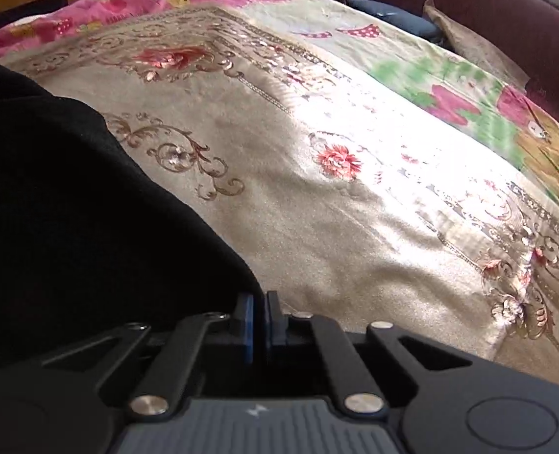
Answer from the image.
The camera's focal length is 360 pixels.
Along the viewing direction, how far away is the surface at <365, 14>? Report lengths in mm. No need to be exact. 778 mm.
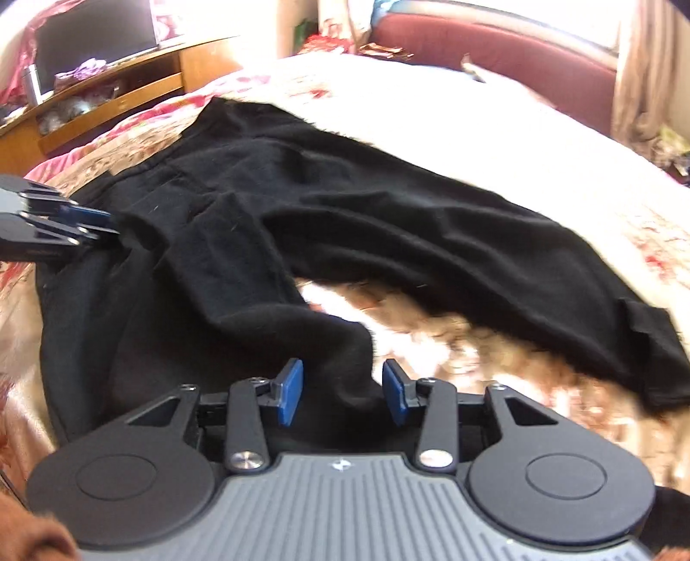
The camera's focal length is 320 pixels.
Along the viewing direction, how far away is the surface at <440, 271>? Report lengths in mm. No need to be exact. 233 mm.
